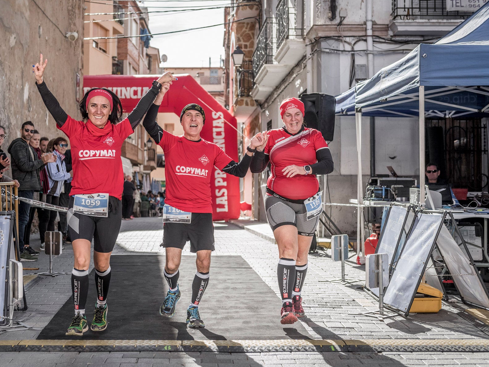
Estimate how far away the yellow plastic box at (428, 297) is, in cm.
576.6
